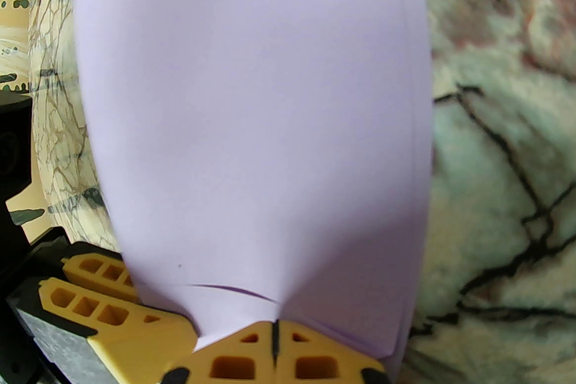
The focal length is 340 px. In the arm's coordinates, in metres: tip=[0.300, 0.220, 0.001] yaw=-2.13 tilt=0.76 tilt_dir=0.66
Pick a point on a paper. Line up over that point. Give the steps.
Paper: pixel (276, 179)
Where the gripper would land: (286, 309)
Error right in the image ≈ 0.000 m
Error up in the image ≈ 0.042 m
Image right, in the arm's axes = (cos(yaw), sin(yaw)) = (cos(-2.13), sin(-2.13)) = (-0.531, -0.848)
Image up, in the arm's axes = (-sin(yaw), cos(yaw)) = (0.848, -0.531)
Move = error right * image right + error up * image up = 0.000 * (-0.531, -0.848) + 0.042 * (0.848, -0.531) = (0.036, -0.022) m
New position = tip + move = (0.300, 0.220) + (0.036, -0.022) = (0.336, 0.198) m
Distance to move = sqrt(0.036^2 + (-0.022)^2) = 0.042 m
Lined up already (within 0.02 m)? 0.042 >= 0.02, so no
